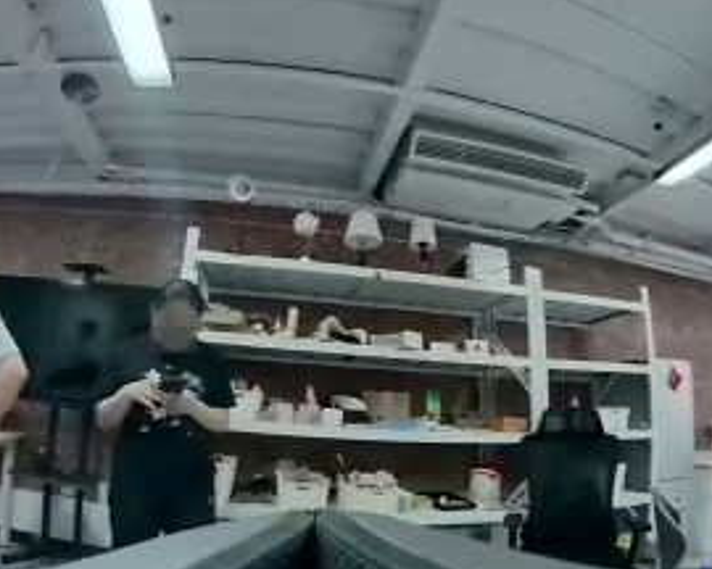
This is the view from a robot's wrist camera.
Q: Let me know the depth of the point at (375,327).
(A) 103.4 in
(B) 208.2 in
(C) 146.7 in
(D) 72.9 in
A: A
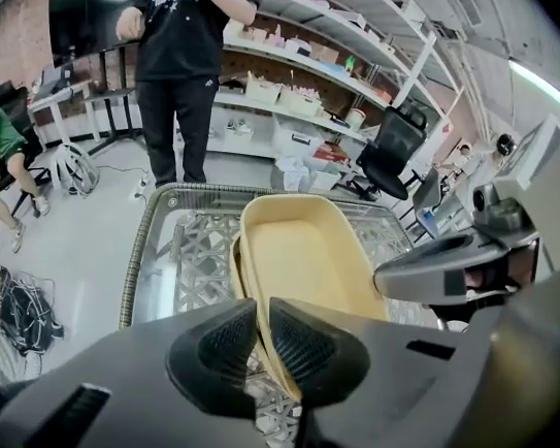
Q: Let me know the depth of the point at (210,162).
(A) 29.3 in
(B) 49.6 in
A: B
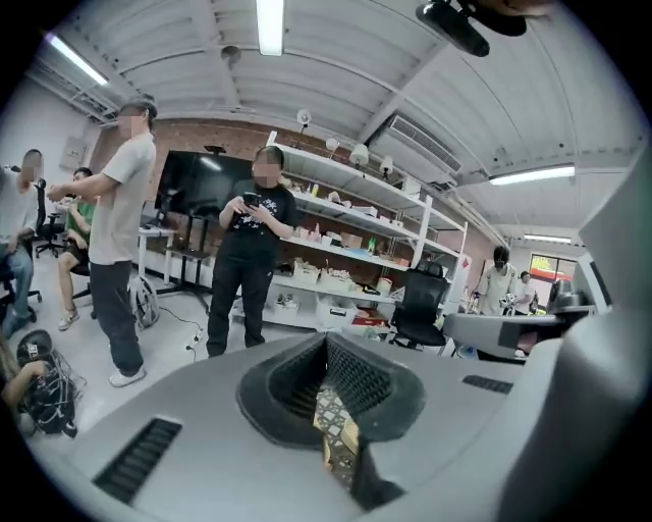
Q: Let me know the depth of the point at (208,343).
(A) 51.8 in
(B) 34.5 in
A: B
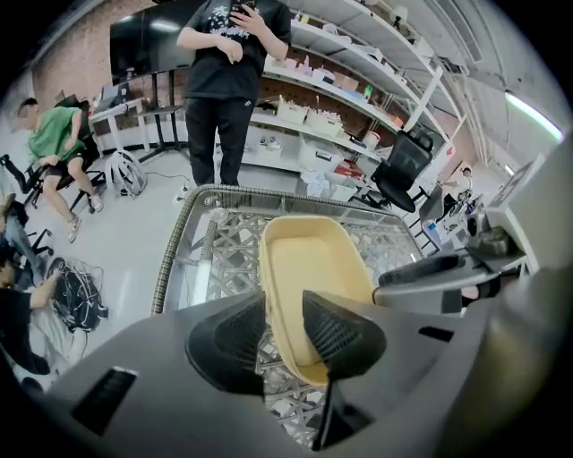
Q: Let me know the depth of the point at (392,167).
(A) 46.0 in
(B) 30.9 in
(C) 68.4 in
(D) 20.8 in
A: A
